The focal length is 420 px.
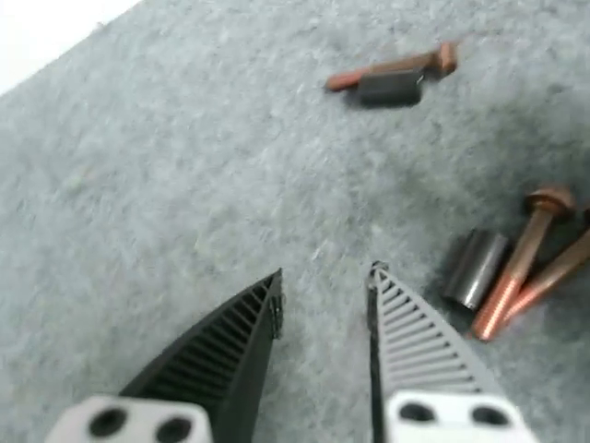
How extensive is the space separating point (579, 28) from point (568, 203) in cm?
11.4

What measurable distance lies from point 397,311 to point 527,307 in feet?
0.292

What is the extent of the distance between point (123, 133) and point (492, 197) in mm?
247

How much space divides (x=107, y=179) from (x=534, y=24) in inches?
10.91

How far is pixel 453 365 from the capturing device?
0.088m

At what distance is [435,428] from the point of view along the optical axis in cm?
7.0

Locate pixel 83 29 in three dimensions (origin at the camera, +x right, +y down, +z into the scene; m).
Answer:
(-0.191, -0.174, 0.376)

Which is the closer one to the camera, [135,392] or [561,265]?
[135,392]

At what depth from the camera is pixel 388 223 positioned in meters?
0.204

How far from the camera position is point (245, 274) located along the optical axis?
0.713ft

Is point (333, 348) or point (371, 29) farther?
point (371, 29)

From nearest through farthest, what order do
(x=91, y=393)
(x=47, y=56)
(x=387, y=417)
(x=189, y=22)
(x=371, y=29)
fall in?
(x=387, y=417) → (x=91, y=393) → (x=371, y=29) → (x=189, y=22) → (x=47, y=56)

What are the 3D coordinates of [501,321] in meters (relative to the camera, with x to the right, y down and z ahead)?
(0.080, 0.038, 0.162)

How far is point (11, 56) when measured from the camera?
14.56 inches

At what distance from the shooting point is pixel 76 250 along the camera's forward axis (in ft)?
0.869

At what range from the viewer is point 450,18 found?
0.250 metres

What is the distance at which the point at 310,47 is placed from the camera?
279mm

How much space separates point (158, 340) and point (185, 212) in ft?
0.244

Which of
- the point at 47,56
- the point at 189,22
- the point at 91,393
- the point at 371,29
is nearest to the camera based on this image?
the point at 91,393

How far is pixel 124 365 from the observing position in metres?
0.217

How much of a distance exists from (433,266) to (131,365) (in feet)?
0.522

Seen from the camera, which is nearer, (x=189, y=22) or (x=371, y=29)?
(x=371, y=29)

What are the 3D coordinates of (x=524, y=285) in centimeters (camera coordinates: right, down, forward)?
(9.1, 2.5, 16.6)
